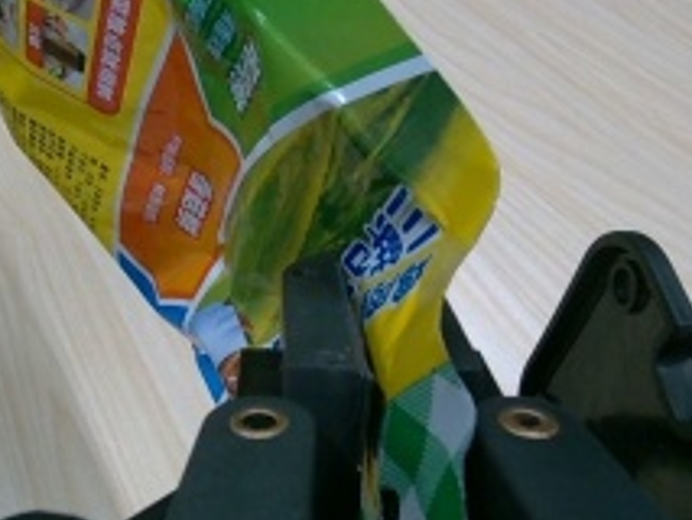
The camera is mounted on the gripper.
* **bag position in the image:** 251,105
